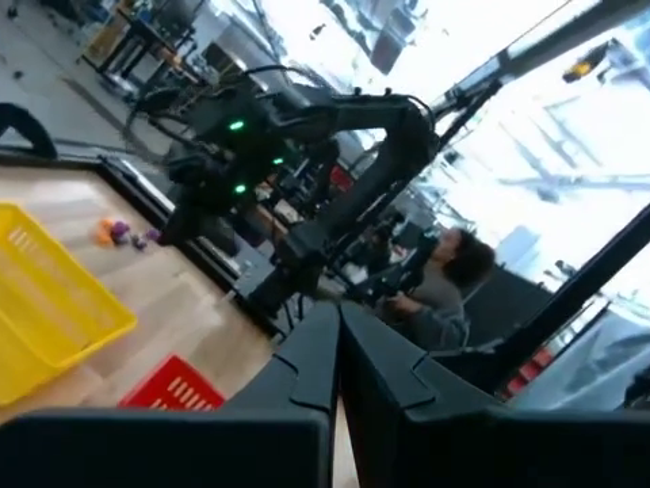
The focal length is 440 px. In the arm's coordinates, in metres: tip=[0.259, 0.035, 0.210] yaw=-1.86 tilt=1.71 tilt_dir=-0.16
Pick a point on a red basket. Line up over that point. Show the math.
Red basket: at (174, 391)
Spot straight below the gripper: below the picture
Gap right in the picture ≈ 0.006 m
Gap up in the picture ≈ 0.245 m
Picture right, in the arm's axes = (cos(yaw), sin(yaw)) = (cos(-1.86), sin(-1.86)) = (-0.285, -0.958)
Picture up, in the arm's axes = (-sin(yaw), cos(yaw)) = (0.958, -0.285)
Move = gap right × picture right + gap up × picture up = 0.006 × (-0.285, -0.958) + 0.245 × (0.958, -0.285) = (0.233, -0.076) m
Target = tip + move = (0.259, 0.035) + (0.233, -0.076) = (0.492, -0.041) m
Distance to move = √(0.233² + (-0.076)²) = 0.245 m
Lined up before the move (within 0.02 m)? 0.245 ≥ 0.02, so no
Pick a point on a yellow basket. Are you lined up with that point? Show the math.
Yellow basket: at (26, 305)
Spot straight below the gripper: below the picture
Gap right in the picture ≈ -0.135 m
Gap up in the picture ≈ 0.249 m
Picture right, in the arm's axes = (cos(yaw), sin(yaw)) = (cos(-1.86), sin(-1.86)) = (-0.285, -0.958)
Picture up, in the arm's axes = (-sin(yaw), cos(yaw)) = (0.958, -0.285)
Move = gap right × picture right + gap up × picture up = -0.135 × (-0.285, -0.958) + 0.249 × (0.958, -0.285) = (0.277, 0.058) m
Target = tip + move = (0.259, 0.035) + (0.277, 0.058) = (0.536, 0.093) m
Distance to move = √(0.277² + 0.058²) = 0.283 m
Lined up (within 0.02 m)? 0.283 ≥ 0.02, so no
